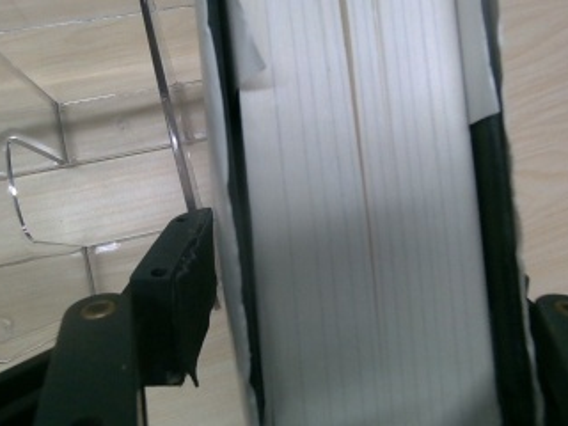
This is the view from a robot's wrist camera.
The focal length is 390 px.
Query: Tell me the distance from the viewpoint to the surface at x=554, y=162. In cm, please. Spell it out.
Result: thirty centimetres
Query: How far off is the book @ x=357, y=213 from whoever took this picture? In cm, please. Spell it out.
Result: seven centimetres
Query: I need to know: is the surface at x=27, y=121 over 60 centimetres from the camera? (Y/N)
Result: N
